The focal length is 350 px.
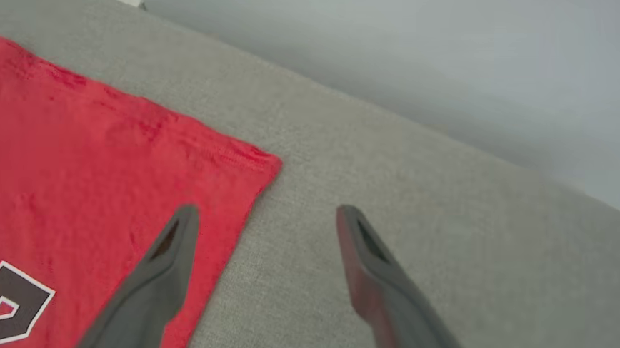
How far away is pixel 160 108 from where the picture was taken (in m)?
0.262

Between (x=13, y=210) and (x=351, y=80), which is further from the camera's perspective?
(x=351, y=80)

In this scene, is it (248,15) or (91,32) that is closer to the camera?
(91,32)

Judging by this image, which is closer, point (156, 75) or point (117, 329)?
point (117, 329)

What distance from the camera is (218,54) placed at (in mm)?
295

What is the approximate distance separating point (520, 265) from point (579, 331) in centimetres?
6.1

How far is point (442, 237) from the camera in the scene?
266 mm

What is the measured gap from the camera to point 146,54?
282 mm

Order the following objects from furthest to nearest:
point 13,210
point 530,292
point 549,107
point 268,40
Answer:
point 268,40 > point 549,107 > point 530,292 > point 13,210

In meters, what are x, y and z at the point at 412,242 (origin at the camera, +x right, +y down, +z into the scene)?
(0.073, 0.050, 0.259)

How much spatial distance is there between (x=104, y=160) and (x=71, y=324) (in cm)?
11.5

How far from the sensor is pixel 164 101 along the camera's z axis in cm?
26.6

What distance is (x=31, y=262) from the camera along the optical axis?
207 millimetres

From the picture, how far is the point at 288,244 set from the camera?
0.241 m

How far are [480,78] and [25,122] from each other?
463 millimetres

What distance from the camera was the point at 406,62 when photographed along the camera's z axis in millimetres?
453

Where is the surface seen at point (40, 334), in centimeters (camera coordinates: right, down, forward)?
(-17.3, 10.3, 19.4)

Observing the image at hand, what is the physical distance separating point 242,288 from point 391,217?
11.9 cm

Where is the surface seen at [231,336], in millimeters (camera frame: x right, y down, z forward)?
(-50, 105, 214)

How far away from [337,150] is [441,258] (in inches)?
4.29

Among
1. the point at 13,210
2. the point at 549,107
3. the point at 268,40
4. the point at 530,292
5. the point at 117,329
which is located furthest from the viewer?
the point at 268,40

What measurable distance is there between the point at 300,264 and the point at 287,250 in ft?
0.042

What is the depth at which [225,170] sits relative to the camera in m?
0.251
